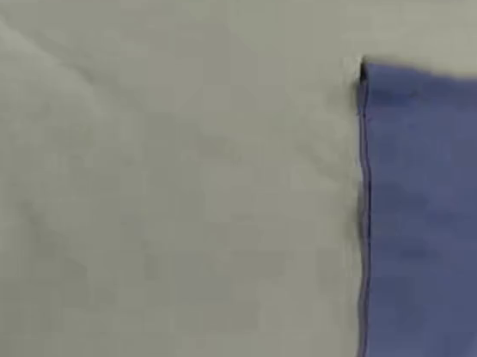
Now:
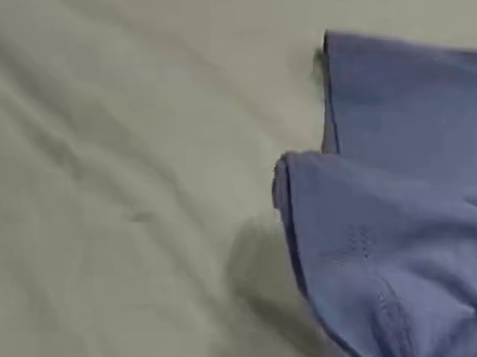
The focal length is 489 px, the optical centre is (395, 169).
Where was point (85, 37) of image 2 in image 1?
[162, 66]
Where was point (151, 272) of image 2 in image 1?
[229, 222]
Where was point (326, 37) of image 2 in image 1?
[363, 63]
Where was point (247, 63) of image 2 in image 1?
[295, 89]
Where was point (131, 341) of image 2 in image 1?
[213, 265]
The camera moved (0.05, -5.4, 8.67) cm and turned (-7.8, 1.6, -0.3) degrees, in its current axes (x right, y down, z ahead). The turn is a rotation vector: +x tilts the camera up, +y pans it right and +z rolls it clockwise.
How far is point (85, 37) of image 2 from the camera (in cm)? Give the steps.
Match in image 1: (162, 66)
Lens distortion: too large to triangulate
Depth by eye ≈ 30.0 cm
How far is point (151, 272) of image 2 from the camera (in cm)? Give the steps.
Match in image 1: (229, 222)
Lens distortion: too large to triangulate
Depth by eye ≈ 20.2 cm
